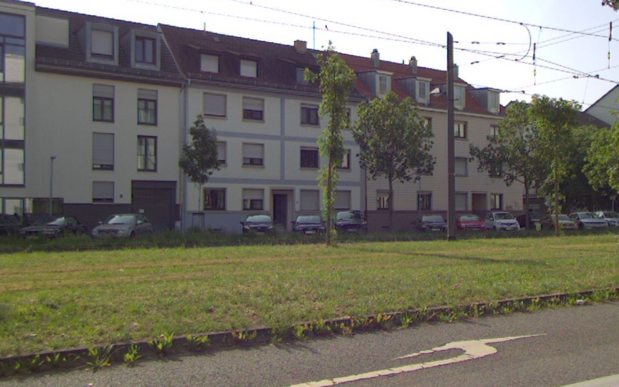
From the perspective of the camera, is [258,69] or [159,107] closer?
[159,107]

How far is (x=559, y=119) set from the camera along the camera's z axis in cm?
2896

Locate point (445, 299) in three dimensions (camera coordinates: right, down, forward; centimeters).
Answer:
(181, 135, 831)

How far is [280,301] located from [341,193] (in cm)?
4014

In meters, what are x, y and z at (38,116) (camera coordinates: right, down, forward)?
(-15.40, -4.22, 36.58)

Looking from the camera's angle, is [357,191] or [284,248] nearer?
[284,248]

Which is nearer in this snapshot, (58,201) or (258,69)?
(58,201)

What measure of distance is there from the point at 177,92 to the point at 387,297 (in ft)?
115

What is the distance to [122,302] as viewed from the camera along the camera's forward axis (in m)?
7.78

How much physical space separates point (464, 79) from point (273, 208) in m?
25.0

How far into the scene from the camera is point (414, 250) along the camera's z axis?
17701 millimetres

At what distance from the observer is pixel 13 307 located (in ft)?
24.5

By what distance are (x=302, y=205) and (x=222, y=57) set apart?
11.6 metres

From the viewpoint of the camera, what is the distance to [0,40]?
3589cm

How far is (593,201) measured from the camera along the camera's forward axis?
71.5 metres

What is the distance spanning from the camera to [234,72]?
4399 cm

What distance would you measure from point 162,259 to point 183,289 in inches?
226

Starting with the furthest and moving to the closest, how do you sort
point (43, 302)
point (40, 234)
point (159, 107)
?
point (159, 107) > point (40, 234) > point (43, 302)

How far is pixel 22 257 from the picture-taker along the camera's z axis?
1504 centimetres

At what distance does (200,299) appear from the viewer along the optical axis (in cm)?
791

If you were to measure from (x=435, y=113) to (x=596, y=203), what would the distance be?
93.9 feet

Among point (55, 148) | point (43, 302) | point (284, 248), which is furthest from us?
point (55, 148)

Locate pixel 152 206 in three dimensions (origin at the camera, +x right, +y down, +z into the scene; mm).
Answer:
(-10906, 881, 44421)
